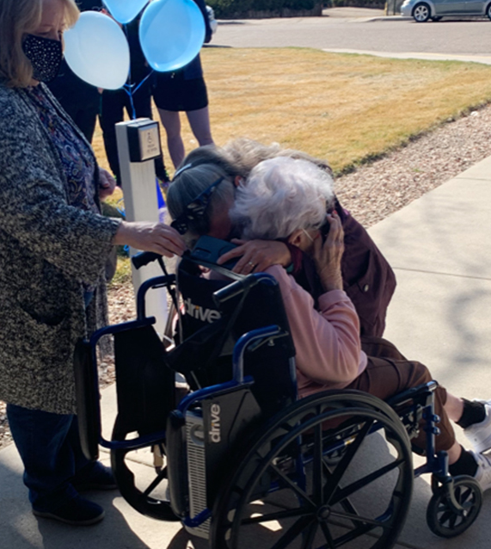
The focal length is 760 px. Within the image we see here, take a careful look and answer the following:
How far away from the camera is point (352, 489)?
214cm

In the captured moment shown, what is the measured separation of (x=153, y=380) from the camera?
2336 mm

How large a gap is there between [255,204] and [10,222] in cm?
69

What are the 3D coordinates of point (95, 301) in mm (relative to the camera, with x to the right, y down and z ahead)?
(-504, 91, 2552)

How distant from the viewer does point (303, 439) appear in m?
2.15

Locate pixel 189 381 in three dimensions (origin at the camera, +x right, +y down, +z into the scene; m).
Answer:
(-0.17, 0.33, 2.32)

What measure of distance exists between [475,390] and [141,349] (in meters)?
1.63

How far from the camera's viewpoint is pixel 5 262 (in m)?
2.26

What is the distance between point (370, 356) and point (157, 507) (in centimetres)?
84

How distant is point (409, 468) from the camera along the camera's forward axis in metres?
2.18

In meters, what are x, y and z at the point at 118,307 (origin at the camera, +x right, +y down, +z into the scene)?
(-0.74, 0.19, 4.42)

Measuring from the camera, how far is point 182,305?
2.32 m

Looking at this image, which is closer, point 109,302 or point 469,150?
point 109,302

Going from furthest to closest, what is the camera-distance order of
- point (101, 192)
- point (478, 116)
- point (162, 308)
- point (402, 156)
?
point (478, 116) > point (402, 156) > point (162, 308) > point (101, 192)

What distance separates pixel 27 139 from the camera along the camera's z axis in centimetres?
214

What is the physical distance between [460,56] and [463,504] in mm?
13912

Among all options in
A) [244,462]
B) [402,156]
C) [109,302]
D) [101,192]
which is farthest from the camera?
[402,156]

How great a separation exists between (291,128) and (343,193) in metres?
3.01

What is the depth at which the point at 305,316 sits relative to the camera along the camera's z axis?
2097 mm

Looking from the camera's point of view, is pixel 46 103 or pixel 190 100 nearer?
pixel 46 103

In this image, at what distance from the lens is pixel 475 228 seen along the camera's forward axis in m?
5.28

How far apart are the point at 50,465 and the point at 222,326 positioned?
98 centimetres

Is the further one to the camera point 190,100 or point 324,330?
point 190,100
